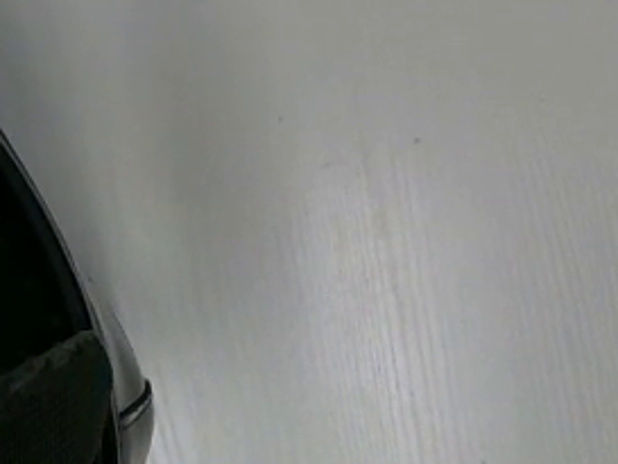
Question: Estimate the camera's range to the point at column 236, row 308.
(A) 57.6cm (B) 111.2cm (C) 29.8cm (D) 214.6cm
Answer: (C) 29.8cm

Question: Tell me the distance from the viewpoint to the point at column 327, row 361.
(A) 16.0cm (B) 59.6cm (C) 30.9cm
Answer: (C) 30.9cm

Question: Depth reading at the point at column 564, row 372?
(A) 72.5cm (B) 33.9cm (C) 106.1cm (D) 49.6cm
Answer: (B) 33.9cm

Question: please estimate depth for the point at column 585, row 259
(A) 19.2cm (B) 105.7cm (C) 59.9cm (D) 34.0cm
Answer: (D) 34.0cm

